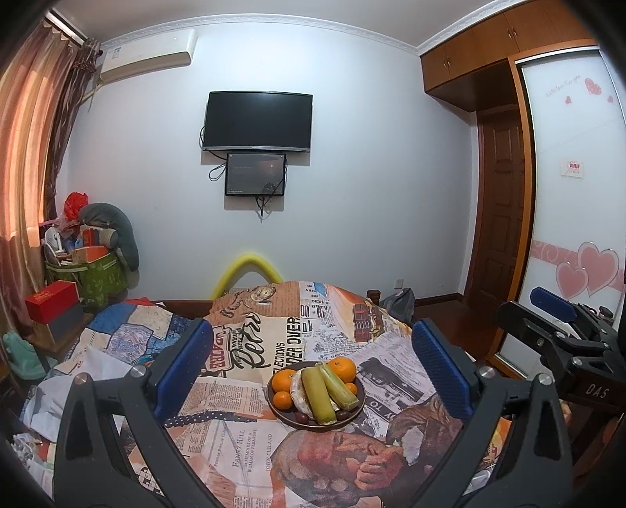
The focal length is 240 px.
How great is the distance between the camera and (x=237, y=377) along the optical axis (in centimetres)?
43.9

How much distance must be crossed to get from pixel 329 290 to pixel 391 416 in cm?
61.6

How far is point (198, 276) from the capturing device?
1592mm

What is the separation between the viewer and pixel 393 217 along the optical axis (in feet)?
6.13

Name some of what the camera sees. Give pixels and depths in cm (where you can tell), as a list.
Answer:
- wall television (258, 120): 139.4 cm
- cluttered green bag (98, 279)
- smaller screen (255, 174): 146.9 cm
- printed bedspread (243, 442): 28.5 cm
- yellow foam tube (247, 258): 162.0 cm
- curtain (27, 156)

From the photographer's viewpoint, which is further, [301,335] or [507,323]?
[301,335]

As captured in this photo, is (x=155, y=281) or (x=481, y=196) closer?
(x=155, y=281)

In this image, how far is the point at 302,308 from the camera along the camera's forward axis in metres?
0.81

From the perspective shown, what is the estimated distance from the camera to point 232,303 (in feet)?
2.88

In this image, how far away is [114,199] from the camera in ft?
4.24

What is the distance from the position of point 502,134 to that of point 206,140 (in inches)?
97.85

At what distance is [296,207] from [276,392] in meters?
1.39

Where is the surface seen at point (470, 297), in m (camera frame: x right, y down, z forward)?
(1.616, 0.471, 2.074)

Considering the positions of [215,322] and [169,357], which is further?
[215,322]

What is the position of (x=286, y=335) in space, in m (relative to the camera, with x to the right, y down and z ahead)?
(-0.082, 0.247, 0.686)

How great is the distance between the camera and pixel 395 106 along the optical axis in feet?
5.43

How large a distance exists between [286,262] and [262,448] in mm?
1482

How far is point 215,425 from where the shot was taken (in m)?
0.30
